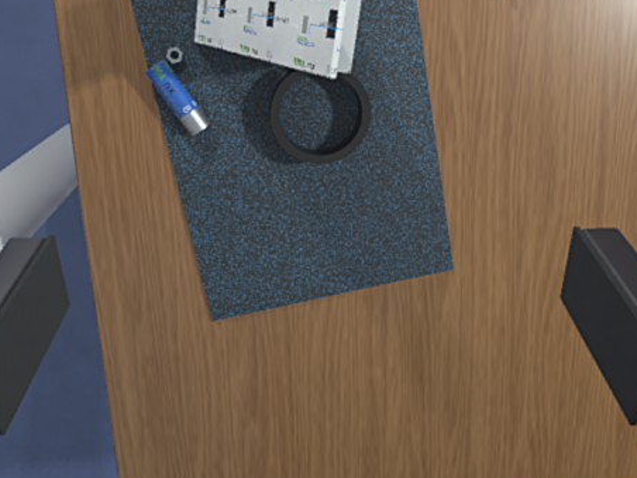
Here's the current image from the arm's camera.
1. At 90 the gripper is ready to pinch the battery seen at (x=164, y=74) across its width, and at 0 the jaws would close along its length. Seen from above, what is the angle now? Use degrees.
57
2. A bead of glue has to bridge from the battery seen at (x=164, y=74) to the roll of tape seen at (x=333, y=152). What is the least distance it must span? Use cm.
5.5
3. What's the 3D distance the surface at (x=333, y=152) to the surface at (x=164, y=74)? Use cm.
16.7
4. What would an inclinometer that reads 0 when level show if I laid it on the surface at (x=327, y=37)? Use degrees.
59
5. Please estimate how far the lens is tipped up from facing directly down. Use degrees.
21
